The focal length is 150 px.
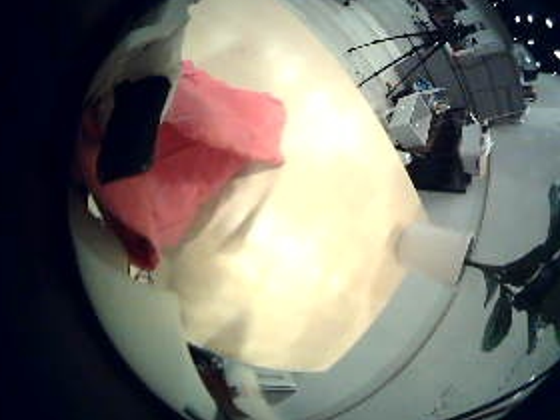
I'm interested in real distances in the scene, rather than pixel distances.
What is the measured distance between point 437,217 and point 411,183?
2.803 ft

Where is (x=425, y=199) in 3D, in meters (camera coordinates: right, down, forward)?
(1.218, -0.062, 0.878)

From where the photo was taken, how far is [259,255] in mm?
294

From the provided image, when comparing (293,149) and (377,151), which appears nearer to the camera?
(293,149)

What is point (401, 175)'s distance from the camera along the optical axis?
32.8cm

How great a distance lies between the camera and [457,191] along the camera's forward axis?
1.968 ft

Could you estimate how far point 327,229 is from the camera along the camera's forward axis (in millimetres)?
311

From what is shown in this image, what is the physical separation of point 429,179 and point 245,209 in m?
1.413

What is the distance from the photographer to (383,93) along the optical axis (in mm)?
992

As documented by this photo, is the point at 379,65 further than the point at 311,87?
Yes

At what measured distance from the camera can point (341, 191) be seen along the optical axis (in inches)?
11.85

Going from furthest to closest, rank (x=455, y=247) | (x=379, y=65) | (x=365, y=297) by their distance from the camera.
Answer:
(x=379, y=65)
(x=365, y=297)
(x=455, y=247)

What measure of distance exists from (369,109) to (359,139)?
9.6 centimetres

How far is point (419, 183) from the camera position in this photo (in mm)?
939

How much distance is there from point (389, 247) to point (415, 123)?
137.9 cm

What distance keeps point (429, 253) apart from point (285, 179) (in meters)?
0.415

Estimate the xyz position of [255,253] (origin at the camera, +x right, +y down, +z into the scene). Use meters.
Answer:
(-0.049, 0.080, 0.292)

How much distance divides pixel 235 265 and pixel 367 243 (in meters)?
0.310

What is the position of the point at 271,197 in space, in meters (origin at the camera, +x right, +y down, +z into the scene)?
(-0.017, -0.023, 0.278)

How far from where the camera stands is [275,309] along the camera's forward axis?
32.3cm

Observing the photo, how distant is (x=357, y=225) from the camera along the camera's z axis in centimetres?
32.4

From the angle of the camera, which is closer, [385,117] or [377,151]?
[377,151]

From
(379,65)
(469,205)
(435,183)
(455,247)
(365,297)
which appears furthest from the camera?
(379,65)
